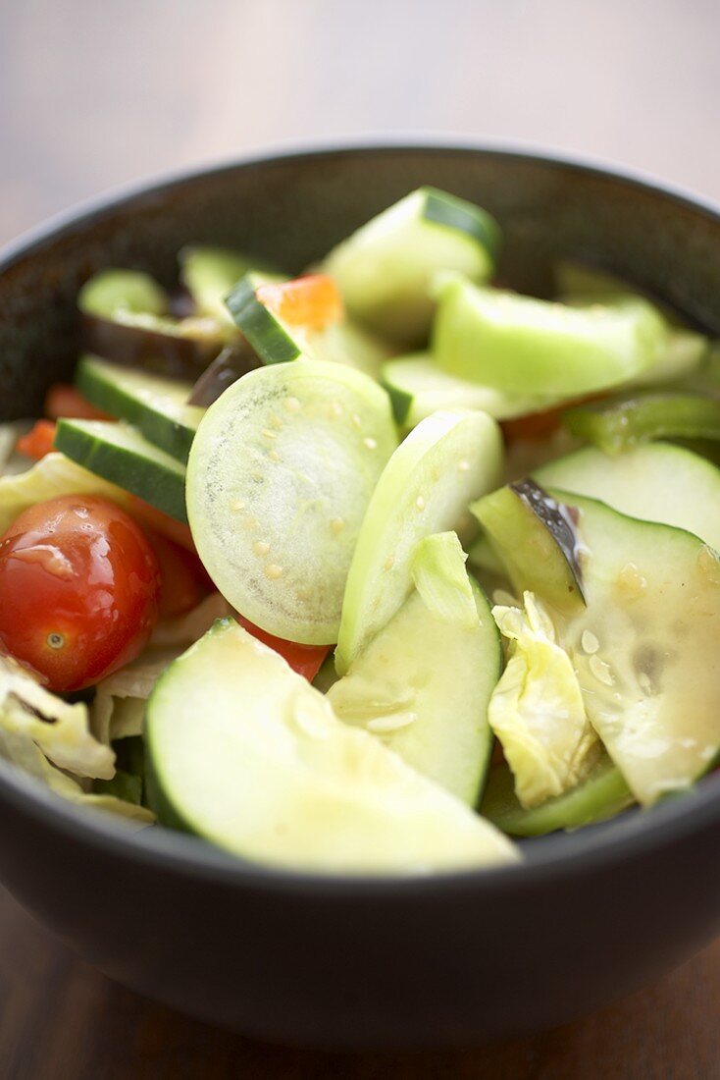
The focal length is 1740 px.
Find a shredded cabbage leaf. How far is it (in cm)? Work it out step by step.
Position in the image: (540, 706)
Edges: (525, 594), (555, 795)
Size in the image = √((555 - 525)² + (795 - 594)²) = 203 px
Real size ≈ 3.2 cm
Distance = focal length · real size / size in the image = 1740 · 3.2 / 203 = 27.4 cm
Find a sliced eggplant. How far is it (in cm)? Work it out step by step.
Position in the image: (145, 325)
Edges: (78, 295), (214, 357)
Size in the image = √((214 - 78)² + (357 - 295)²) = 149 px
Real size ≈ 3.0 cm
Distance = focal length · real size / size in the image = 1740 · 3.0 / 149 = 35.0 cm
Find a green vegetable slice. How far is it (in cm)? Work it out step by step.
Position in the image: (294, 773)
Edges: (152, 698), (512, 860)
Size in the image = √((512 - 152)² + (860 - 698)²) = 395 px
Real size ≈ 5.7 cm
Distance = focal length · real size / size in the image = 1740 · 5.7 / 395 = 25.1 cm
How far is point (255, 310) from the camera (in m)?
0.304
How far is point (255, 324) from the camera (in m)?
0.303
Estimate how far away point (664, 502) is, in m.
0.306
